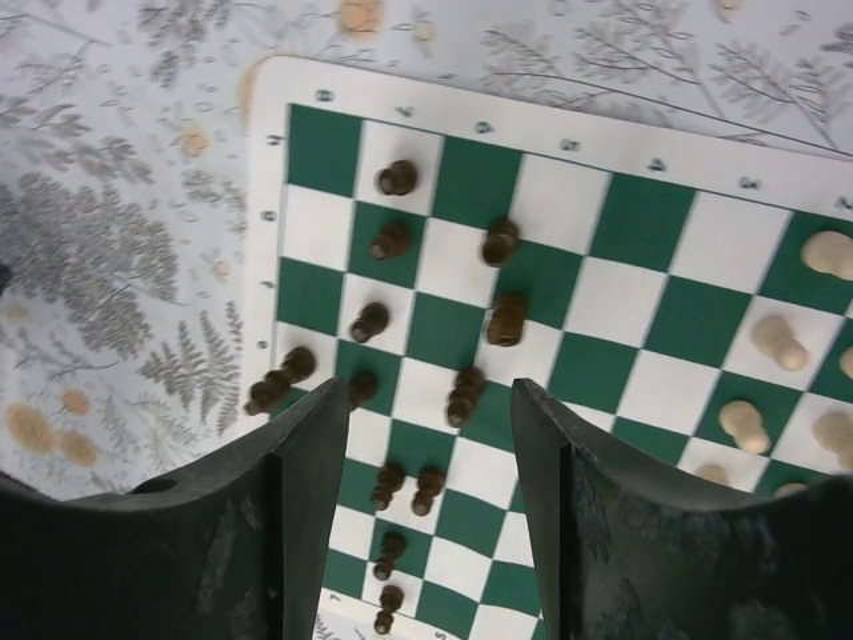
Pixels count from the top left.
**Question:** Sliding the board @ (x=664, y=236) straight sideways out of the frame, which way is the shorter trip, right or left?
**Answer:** right

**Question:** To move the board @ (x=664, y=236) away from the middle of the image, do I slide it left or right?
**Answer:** right

